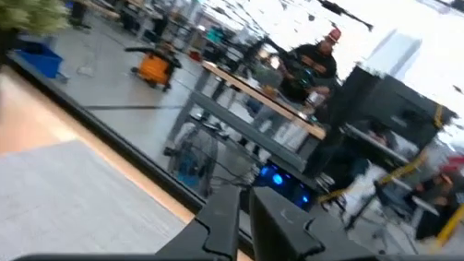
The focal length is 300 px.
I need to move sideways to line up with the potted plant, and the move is 284 mm to the left.
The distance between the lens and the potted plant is 393 mm.
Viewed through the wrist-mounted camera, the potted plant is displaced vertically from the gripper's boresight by 88 mm up.
